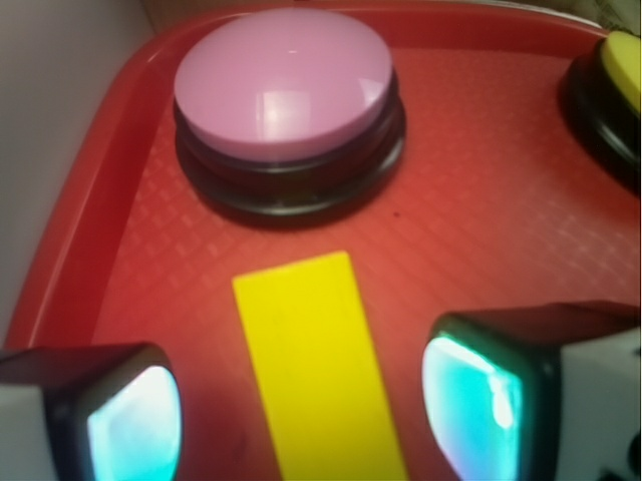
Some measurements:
Prompt: If I'm looking through this camera, how far away is the point at (124, 230)? Tell me briefly.
Response: Approximately 12.0cm.

Prompt: depth from camera for the point at (94, 204)
Tell me briefly.
Response: Maybe 11.4cm.

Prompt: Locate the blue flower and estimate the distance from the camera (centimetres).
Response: This photo doesn't show any blue flower.

Prompt: Where in the image can you see a pink button?
Response: (282, 86)

